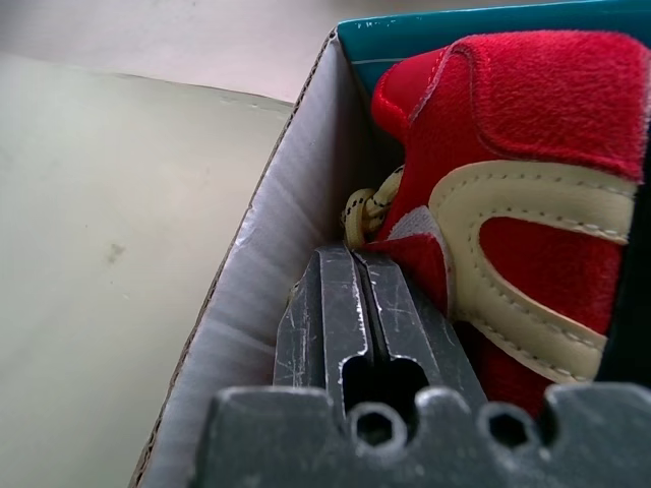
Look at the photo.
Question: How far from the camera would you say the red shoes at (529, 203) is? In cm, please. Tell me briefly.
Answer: About 6.8 cm.

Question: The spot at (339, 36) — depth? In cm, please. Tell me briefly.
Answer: Close to 12.2 cm.

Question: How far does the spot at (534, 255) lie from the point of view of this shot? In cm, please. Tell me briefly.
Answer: Roughly 6.8 cm.

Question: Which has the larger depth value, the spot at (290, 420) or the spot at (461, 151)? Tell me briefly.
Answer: The spot at (461, 151), by depth.

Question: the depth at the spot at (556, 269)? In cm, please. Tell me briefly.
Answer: Around 6.6 cm.

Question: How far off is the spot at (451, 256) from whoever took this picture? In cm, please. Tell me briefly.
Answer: 7.4 cm, roughly.

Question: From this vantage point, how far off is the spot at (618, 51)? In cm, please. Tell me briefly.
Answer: Approximately 6.2 cm.

